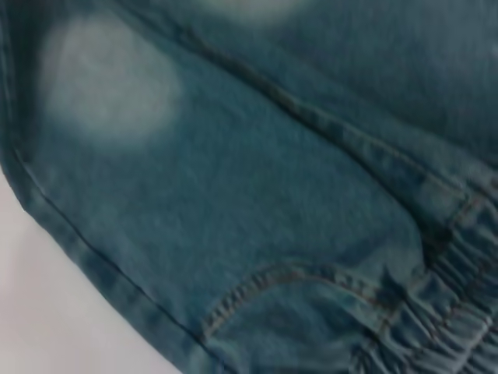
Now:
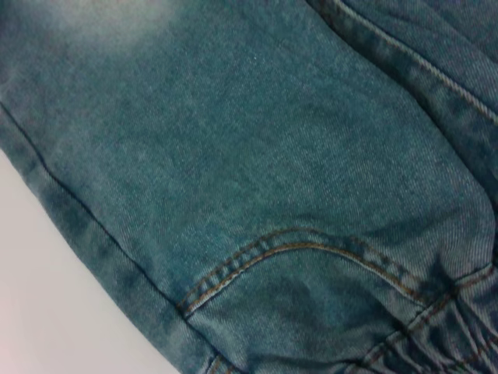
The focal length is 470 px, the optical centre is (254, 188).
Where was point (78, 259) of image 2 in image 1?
[112, 308]
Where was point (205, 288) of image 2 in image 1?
[215, 317]
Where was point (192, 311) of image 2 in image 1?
[206, 336]
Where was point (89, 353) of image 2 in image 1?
out of view
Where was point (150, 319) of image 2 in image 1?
[172, 347]
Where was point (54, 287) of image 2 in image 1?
[94, 334]
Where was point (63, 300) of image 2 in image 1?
[102, 344]
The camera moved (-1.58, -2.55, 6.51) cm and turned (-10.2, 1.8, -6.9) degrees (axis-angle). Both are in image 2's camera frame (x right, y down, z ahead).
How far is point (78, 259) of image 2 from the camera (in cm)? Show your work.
Match in image 1: (112, 308)
Lens distortion: small
With the camera's turn undone = (112, 308) rotated by (10.2, -1.8, 6.9) degrees = (91, 205)
Shift in y = 205 - 259 = -54 px
Pixels from centre = 205 - 188 = 17 px
Depth = (focal length * move down - pixels from centre * move ahead) / shift = (470 * (-2.55) - 17 * 6.51) / (-54) = (-1198.5 - 110.67) / (-54) = -1309.17 / (-54) = 24.2 cm
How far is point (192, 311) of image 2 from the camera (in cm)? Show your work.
Match in image 1: (206, 336)
Lens distortion: small
With the camera's turn undone = (206, 336) rotated by (10.2, -1.8, 6.9) degrees = (181, 241)
Shift in y = 241 - 311 = -70 px
Pixels from centre = 241 - 188 = 53 px
Depth = (focal length * move down - pixels from centre * move ahead) / shift = (470 * (-2.55) - 53 * 6.51) / (-70) = (-1198.5 - 345.03) / (-70) = -1543.53 / (-70) = 22.1 cm
